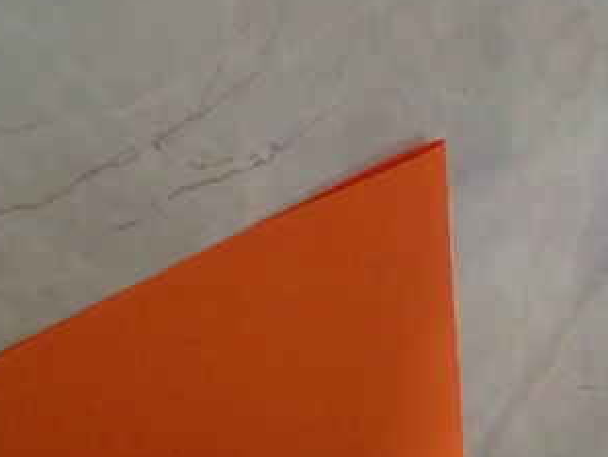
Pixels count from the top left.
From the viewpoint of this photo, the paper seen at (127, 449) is 2.7 in away.
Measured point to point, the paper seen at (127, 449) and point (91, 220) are 0.8 in apart.
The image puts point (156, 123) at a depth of 2.5 in.
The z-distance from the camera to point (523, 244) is 3.9 in.
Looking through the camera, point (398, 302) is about 3.3 in away.
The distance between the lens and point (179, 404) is 2.8 in.
